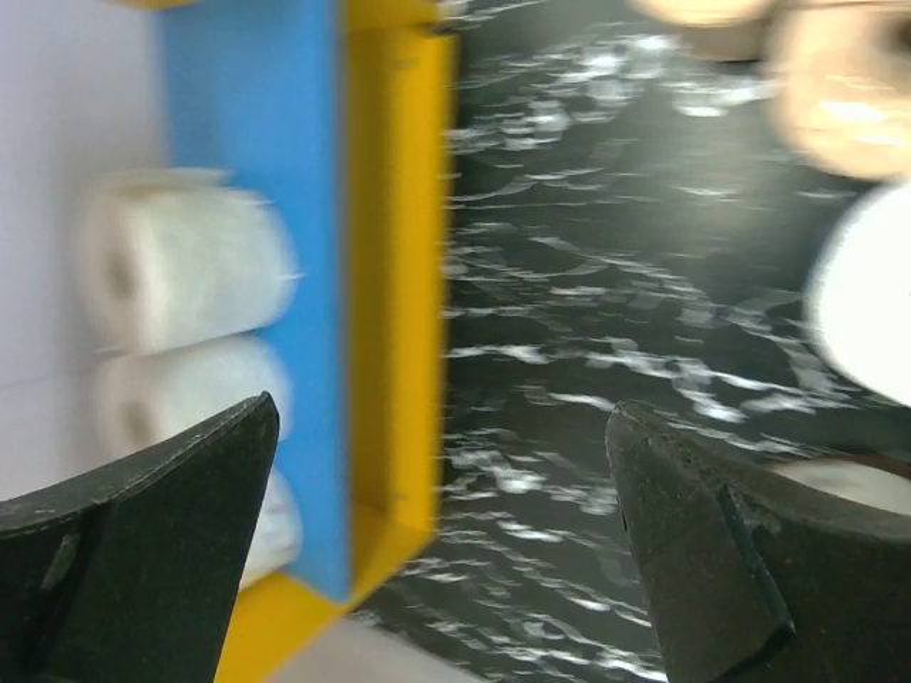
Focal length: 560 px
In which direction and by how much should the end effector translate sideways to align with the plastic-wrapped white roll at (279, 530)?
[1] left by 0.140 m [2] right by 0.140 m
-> 1
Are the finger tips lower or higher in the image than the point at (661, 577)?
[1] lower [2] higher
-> 2
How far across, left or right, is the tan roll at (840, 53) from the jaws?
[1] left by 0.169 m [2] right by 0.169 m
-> 2
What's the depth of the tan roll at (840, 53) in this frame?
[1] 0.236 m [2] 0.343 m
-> 1
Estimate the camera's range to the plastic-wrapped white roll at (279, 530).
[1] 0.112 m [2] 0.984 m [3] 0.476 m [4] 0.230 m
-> 3
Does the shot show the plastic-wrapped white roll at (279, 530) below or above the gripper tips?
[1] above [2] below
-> 2
